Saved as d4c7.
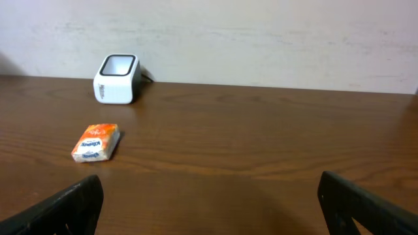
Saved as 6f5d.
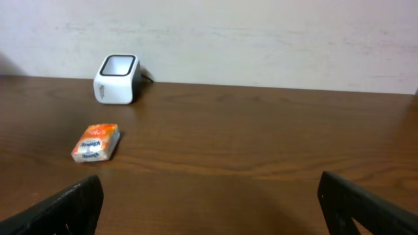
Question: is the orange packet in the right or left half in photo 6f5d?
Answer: left

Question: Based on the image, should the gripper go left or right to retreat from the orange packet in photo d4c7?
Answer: right

